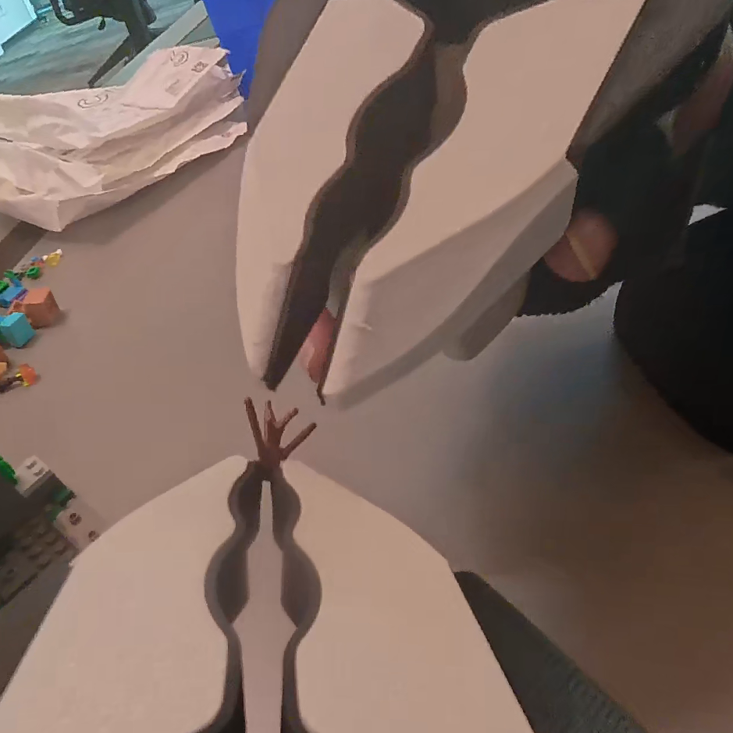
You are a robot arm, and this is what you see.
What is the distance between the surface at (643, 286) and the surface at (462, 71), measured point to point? Roughly 15.5 cm in a straight line.
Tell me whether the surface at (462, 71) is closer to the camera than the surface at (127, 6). Yep
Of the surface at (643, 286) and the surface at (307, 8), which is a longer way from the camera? The surface at (643, 286) sits farther back.
